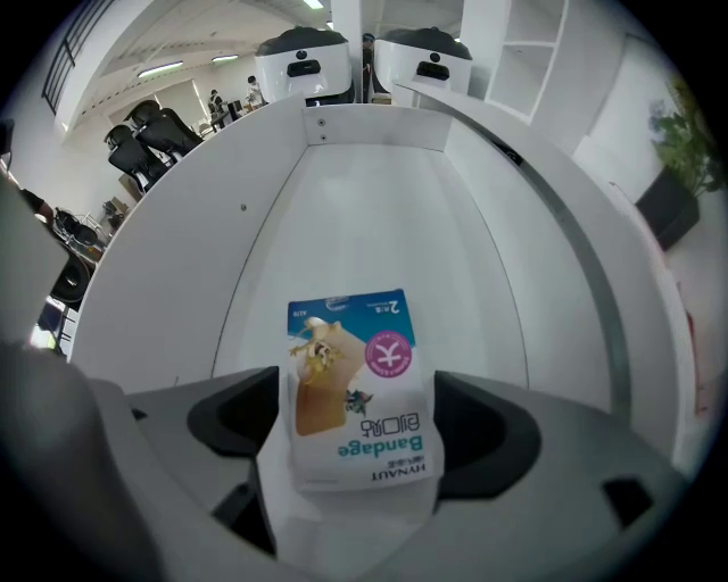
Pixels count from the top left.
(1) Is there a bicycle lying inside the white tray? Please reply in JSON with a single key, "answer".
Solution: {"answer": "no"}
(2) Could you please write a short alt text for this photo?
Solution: A fisheye view of a gripper's dark-tipped jaws around a packet in a white tray, with an office in the background.
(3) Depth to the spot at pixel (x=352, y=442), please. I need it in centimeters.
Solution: 7.4
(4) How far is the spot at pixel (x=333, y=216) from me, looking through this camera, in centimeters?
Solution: 20.2
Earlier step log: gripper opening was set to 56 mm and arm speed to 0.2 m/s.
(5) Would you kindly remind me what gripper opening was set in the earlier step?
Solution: The gripper opening was set to 56 mm.
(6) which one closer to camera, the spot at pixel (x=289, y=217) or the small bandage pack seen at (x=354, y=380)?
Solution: small bandage pack seen at (x=354, y=380)
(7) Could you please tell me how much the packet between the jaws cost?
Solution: I can't tell what the packet cost from this photo.
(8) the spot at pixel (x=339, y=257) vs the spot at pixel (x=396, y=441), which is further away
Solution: spot at pixel (x=339, y=257)
